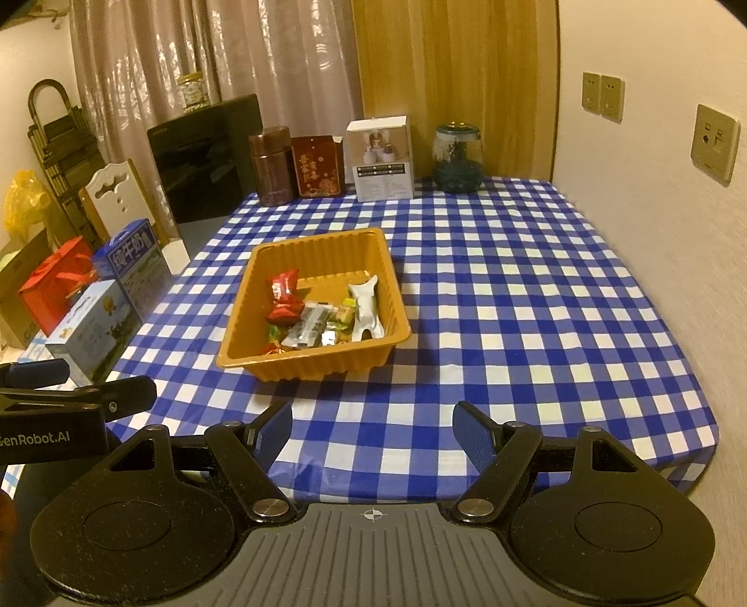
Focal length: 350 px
The width of the orange tray is 21.4 cm.
Of the white box at (x=377, y=144) and the orange tray, the one with the larger depth is the white box.
